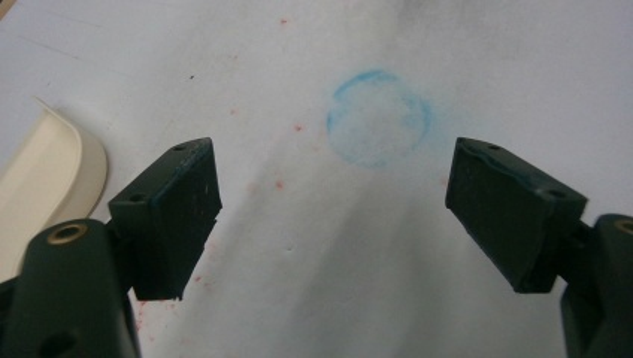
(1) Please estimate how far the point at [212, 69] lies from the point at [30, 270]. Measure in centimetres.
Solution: 15.2 centimetres
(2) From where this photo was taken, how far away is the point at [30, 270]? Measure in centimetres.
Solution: 6.3 centimetres
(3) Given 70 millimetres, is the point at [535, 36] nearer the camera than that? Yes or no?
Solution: no
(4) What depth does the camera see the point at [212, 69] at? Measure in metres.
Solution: 0.190 metres
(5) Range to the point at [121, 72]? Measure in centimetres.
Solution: 21.9 centimetres
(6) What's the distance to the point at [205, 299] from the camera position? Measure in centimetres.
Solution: 14.0 centimetres
